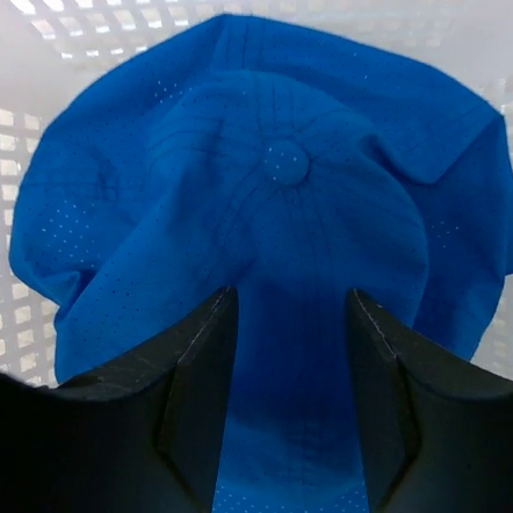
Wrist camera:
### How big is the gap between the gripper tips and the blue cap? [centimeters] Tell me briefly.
It measures 4.1 centimetres.

